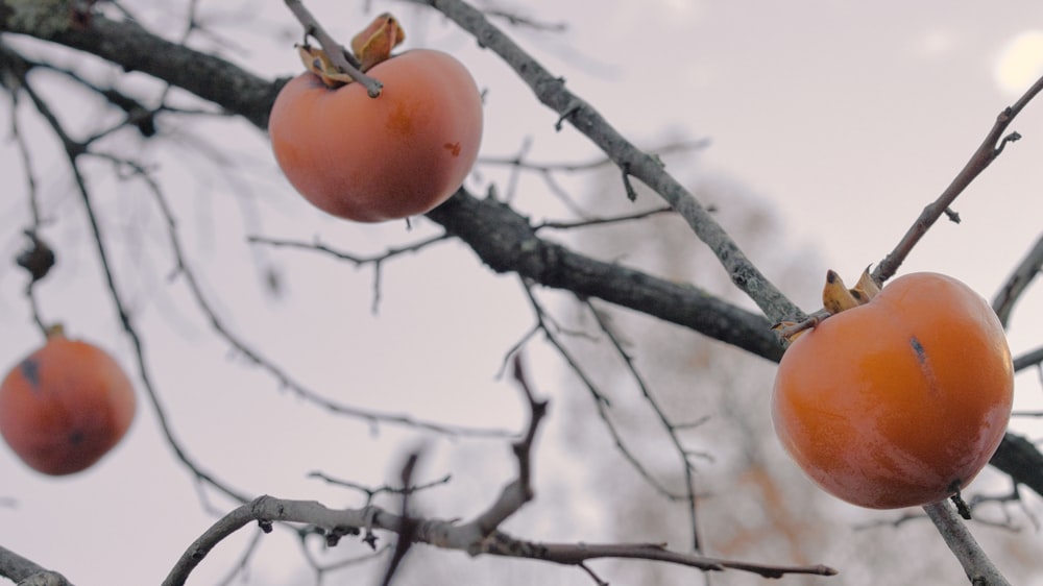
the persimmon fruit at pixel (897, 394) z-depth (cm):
39
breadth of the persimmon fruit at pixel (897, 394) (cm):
7
